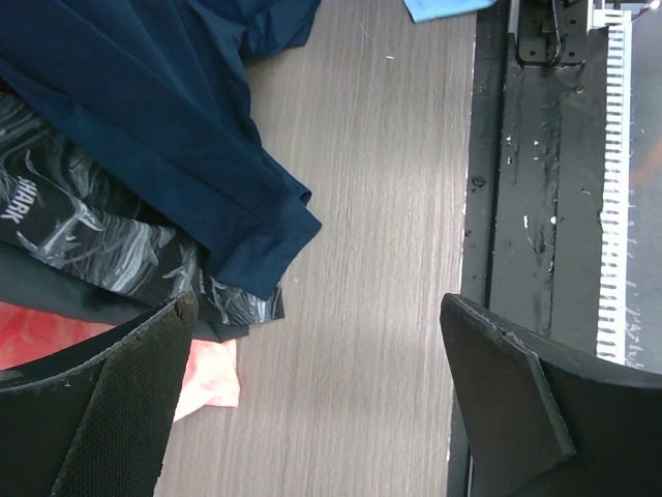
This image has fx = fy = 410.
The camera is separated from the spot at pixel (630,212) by 40.9 cm.
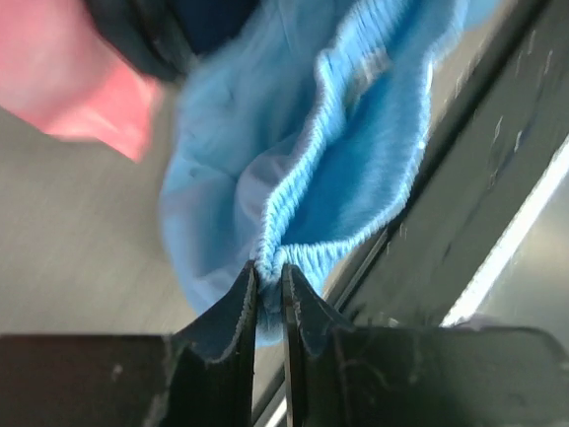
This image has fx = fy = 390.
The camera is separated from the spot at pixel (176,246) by 32.5 cm.
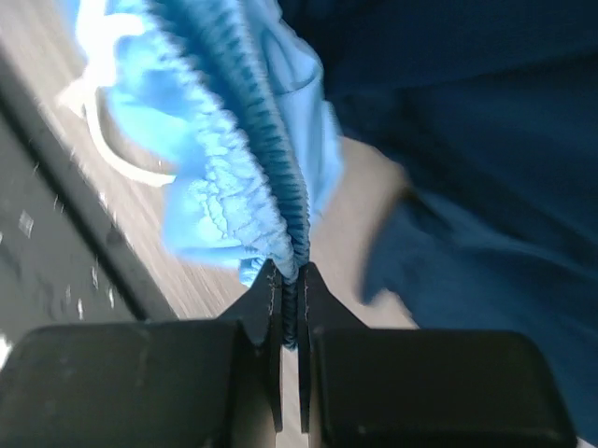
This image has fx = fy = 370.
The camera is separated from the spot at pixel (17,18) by 26.0 cm.
